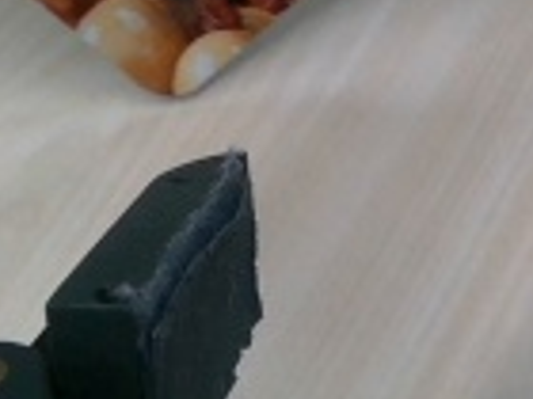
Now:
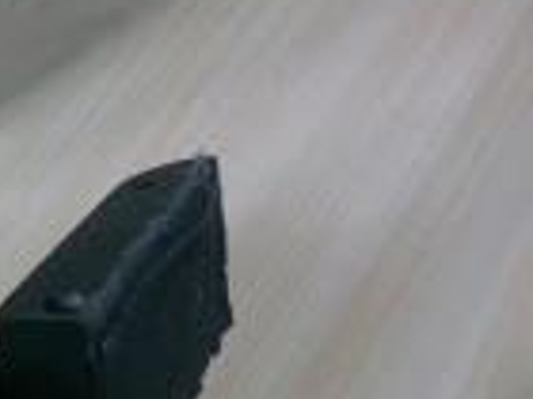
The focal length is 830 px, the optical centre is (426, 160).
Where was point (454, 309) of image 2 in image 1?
out of view
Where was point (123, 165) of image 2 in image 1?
hidden
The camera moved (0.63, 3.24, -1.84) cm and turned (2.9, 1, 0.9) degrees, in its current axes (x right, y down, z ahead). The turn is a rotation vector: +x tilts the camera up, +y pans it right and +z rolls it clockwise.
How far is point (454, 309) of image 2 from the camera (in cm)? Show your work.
Match in image 1: out of view, so can't triangulate
Depth: about 17.0 cm
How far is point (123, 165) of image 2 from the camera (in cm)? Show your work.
Match in image 1: hidden, so can't triangulate
Depth: about 19.4 cm
